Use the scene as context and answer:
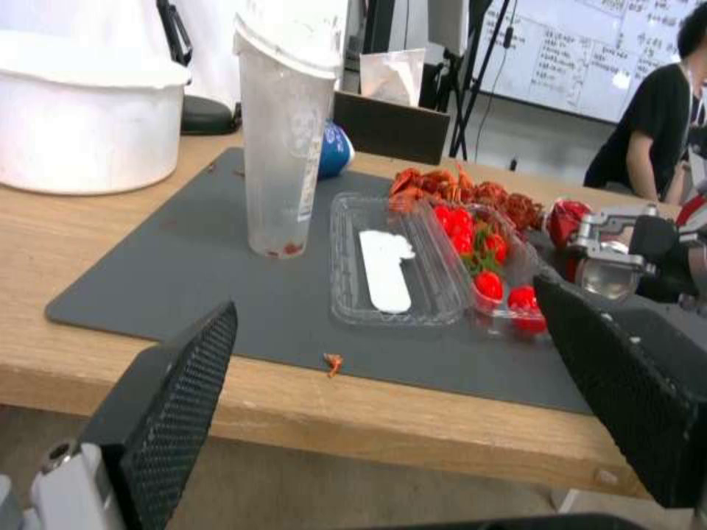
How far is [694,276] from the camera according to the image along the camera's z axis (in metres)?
0.31

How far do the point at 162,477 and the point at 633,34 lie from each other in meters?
3.09

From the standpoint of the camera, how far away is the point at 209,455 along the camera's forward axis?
1.05 meters

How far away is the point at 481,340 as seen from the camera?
0.952ft

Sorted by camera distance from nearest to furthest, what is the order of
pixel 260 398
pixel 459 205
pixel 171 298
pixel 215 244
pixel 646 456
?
pixel 646 456, pixel 260 398, pixel 171 298, pixel 215 244, pixel 459 205

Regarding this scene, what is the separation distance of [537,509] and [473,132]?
2.08 meters

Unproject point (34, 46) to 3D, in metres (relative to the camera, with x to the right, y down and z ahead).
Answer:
(-0.387, -0.202, 0.431)

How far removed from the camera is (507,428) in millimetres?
225

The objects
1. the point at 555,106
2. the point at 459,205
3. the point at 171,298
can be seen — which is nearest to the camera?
the point at 171,298

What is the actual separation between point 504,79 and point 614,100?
2.558ft

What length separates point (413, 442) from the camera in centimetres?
21.2

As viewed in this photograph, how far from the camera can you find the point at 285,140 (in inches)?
11.44

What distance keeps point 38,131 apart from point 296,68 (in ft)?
0.82

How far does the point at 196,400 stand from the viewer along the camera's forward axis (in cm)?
8.6

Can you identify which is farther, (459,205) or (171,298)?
(459,205)

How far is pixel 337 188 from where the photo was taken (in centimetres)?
51.2

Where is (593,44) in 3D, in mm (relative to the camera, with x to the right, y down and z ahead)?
(1560, -1086, 2293)

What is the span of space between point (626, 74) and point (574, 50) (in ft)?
1.29

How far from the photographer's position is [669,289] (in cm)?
33.3

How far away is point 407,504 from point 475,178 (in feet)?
2.41

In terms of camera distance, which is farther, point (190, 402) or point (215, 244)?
point (215, 244)

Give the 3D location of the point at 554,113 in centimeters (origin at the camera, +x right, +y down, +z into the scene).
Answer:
(148.9, -85.4, 262.0)
